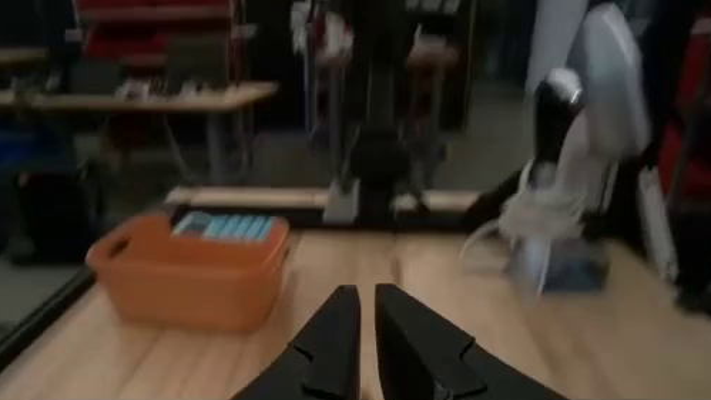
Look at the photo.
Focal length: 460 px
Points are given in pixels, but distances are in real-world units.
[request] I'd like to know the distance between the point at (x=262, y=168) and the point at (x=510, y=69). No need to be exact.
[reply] Straight line: 2.8 m.
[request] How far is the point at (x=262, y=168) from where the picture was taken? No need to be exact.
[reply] The depth is 3.6 m.
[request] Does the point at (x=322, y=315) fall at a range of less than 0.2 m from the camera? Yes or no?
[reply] Yes.
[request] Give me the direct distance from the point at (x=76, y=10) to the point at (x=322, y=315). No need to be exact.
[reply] That's roughly 4.1 m.
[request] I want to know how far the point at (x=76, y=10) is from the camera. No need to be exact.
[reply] 3.3 m.
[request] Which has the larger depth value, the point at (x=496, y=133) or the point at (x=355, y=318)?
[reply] The point at (x=496, y=133), it's more distant.
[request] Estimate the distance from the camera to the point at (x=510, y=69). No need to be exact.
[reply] Close to 4.8 m.
